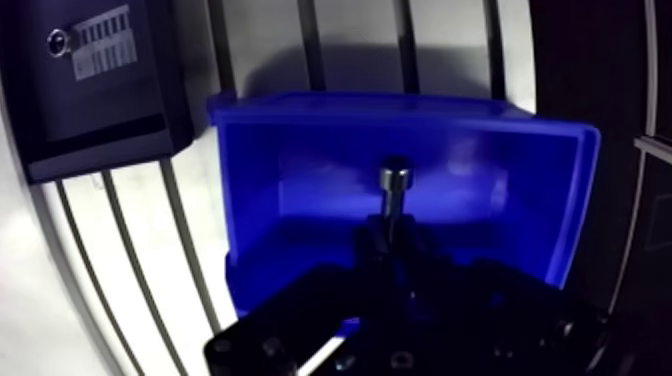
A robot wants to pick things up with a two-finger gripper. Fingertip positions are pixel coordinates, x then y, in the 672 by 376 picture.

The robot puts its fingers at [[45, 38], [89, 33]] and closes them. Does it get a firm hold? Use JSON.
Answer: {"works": true}

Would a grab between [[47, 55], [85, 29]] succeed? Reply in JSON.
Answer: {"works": true}

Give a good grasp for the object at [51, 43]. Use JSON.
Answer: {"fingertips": [[64, 73], [68, 11]]}

